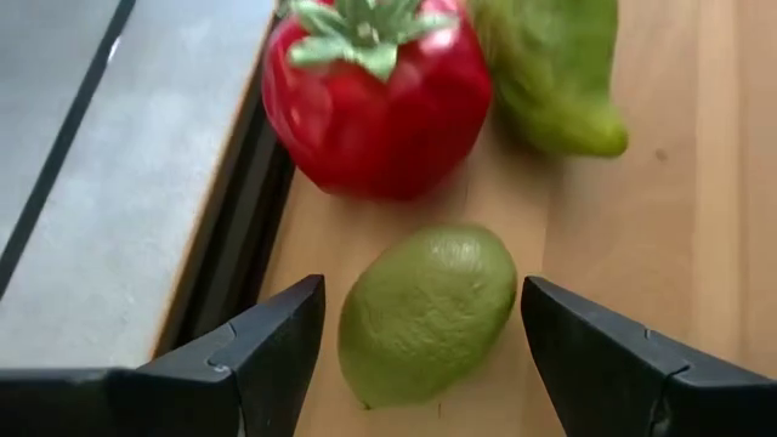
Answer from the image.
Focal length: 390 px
Self-check: in my camera frame, up or down to aim at the red tomato located at (379, 137)? Use a full sentence.
In this camera frame, the fingers aim at the red tomato located at (379, 137) once they move up.
wrist camera: gripper needs up or down to point at the green pod located at (546, 37)? Use a full sentence.
For the jaws to point directly at the green pod located at (546, 37), the camera frame direction is up.
Is the red tomato located at (379, 137) on the left or right of the gripper as seen in the photo? Use a full sentence.
Horizontally, the red tomato located at (379, 137) is offset from the gripper to the left.
Does the green pod located at (546, 37) lie on the left-hand or right-hand side of the gripper? Use a full sentence.
The green pod located at (546, 37) is positioned to the gripper's right.
how far do the fingers have to go forward to get to the green pod located at (546, 37)
Use a full sentence.
The remaining forward travel before the fingers are even with the green pod located at (546, 37) is 2.7 centimeters.
